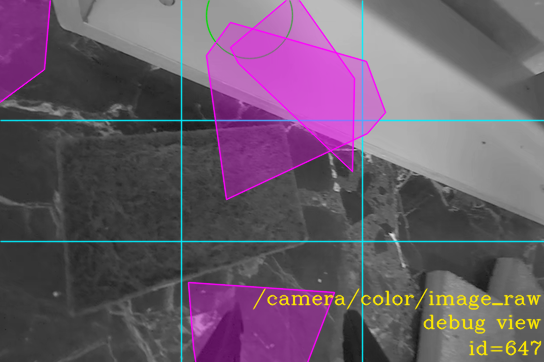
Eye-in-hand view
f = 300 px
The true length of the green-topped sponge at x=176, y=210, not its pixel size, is 11.7 centimetres.
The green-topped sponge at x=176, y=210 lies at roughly 15.0 centimetres from the camera.
